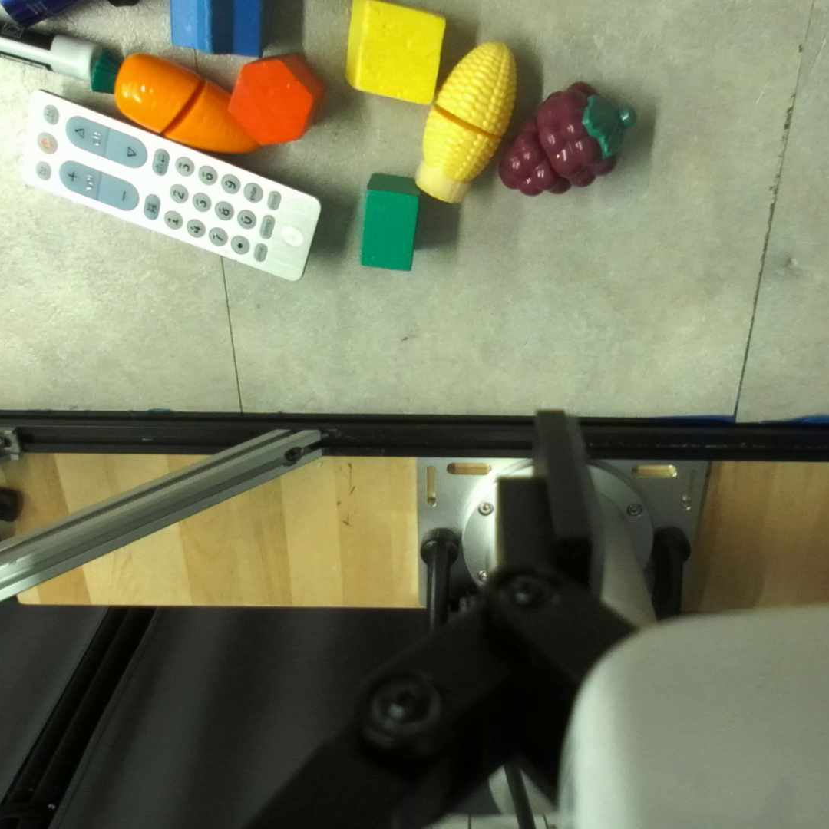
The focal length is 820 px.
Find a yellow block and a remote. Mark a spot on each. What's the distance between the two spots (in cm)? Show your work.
Yellow block: pixel (395, 38), depth ≈ 38.3 cm
Remote: pixel (123, 171), depth ≈ 41.8 cm
Difference across the image ≈ 15.1 cm
Depth difference = 41.8 - 38.3 = 3.5 cm
Total distance = √(difference across the image² + depth difference²) = √(15.1² + 3.5²) = 15.5 cm
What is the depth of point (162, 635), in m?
1.143
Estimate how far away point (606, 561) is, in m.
0.443
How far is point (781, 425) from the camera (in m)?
0.512
